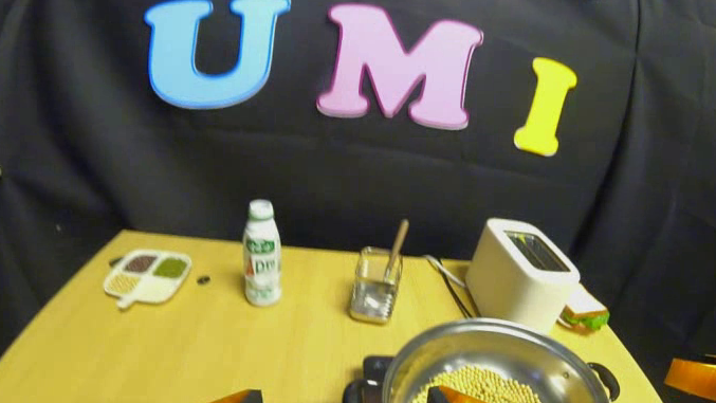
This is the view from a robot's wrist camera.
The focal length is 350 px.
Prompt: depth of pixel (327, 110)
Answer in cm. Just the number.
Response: 74.2

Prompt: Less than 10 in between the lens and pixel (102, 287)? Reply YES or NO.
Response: NO

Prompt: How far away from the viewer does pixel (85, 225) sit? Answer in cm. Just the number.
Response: 70.5

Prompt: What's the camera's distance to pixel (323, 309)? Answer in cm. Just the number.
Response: 57.2

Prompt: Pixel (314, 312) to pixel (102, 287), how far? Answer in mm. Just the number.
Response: 438

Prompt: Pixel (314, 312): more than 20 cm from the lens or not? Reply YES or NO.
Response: YES

